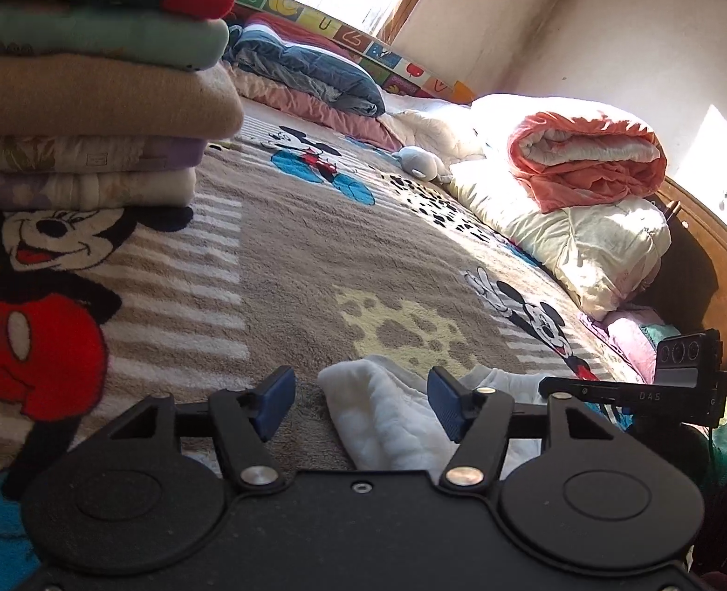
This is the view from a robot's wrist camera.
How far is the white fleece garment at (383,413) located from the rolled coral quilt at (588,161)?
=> About 0.953 metres.
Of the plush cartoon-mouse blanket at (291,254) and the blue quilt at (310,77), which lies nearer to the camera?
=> The plush cartoon-mouse blanket.
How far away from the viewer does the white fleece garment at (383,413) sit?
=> About 0.149 metres.
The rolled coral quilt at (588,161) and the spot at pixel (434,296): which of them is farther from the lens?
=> The rolled coral quilt at (588,161).
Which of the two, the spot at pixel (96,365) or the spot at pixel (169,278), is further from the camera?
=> The spot at pixel (169,278).
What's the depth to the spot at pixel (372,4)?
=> About 1.183 metres.
